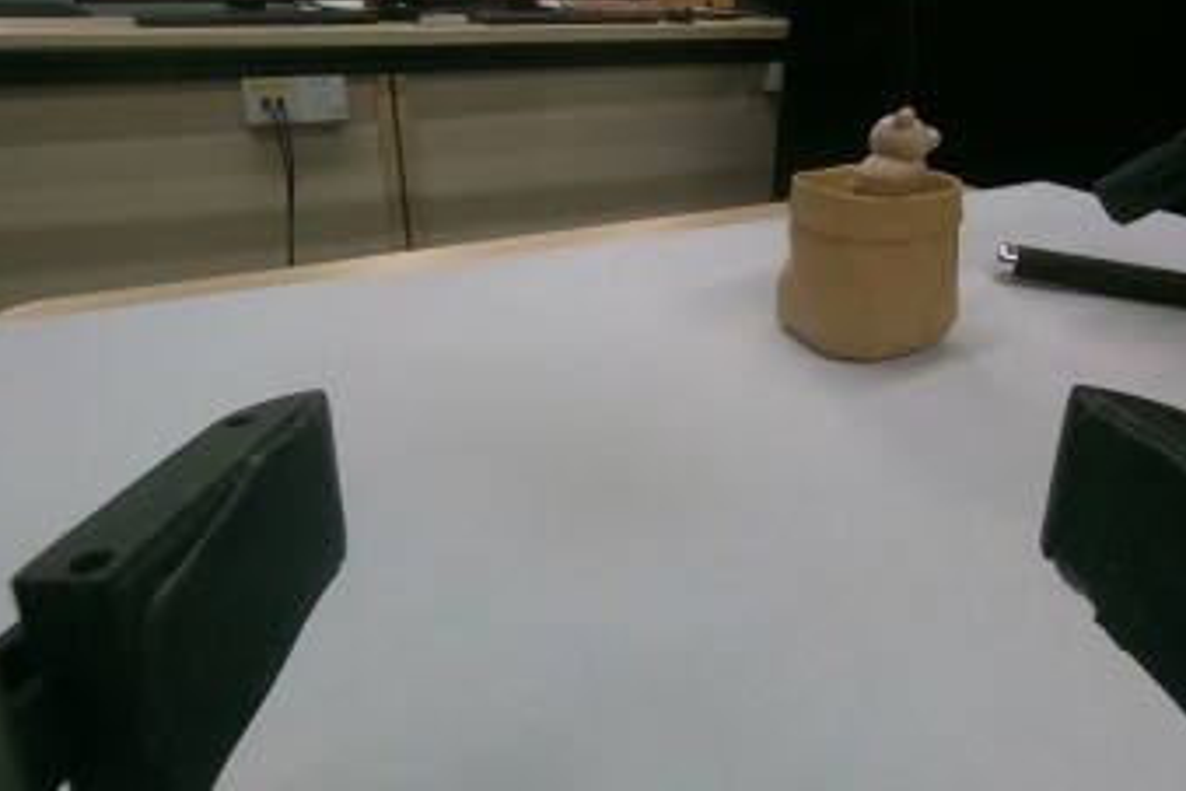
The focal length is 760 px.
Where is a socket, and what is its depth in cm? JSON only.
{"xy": [313, 96], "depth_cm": 134.0}
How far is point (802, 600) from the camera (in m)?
0.218
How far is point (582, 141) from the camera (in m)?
1.598
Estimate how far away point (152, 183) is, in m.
1.299
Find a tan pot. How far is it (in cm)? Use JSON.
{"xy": [865, 292], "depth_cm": 33.5}
